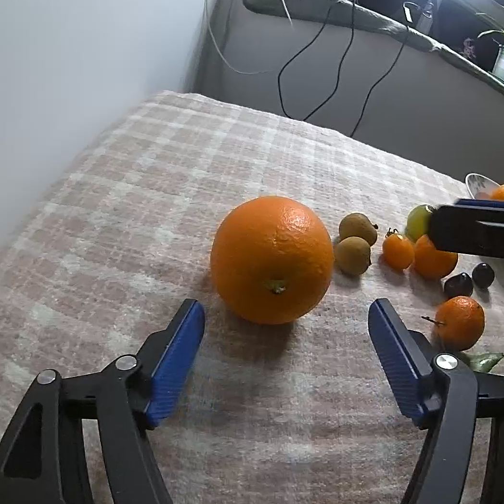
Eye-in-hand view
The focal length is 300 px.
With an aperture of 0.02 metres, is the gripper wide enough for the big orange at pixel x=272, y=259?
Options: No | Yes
No

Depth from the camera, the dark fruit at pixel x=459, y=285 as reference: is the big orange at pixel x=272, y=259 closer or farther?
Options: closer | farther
closer

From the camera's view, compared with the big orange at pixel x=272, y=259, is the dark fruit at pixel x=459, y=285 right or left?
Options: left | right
right

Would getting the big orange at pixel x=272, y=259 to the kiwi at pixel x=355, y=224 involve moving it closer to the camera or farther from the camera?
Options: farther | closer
farther

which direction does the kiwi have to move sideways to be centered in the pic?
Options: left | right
left

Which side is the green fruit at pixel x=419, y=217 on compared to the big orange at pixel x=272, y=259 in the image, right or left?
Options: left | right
right

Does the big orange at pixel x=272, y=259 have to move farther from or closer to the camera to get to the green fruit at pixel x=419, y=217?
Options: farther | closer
farther

